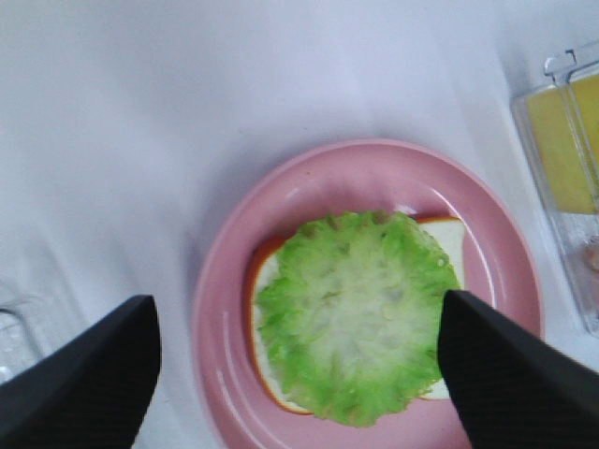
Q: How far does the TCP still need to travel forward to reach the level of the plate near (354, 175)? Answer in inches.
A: About 6.1 in.
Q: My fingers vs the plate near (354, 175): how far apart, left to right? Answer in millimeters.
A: My estimate is 35 mm to the right.
